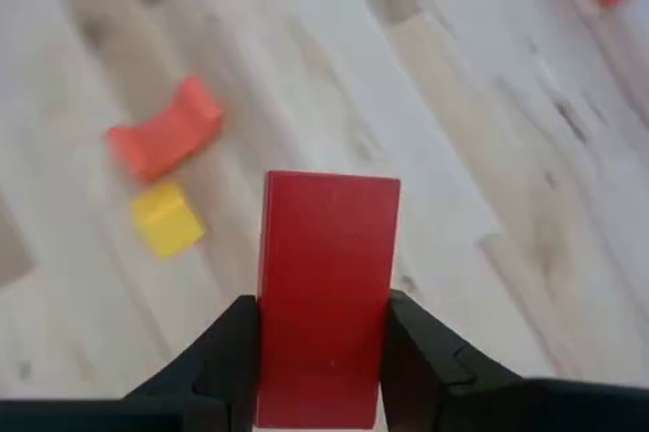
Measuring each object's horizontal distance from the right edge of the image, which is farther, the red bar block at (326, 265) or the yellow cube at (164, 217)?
the yellow cube
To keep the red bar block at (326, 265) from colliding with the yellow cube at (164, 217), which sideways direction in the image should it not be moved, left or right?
left
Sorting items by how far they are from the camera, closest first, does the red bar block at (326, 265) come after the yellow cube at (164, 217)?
no
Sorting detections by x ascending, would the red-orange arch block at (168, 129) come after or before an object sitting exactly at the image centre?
before
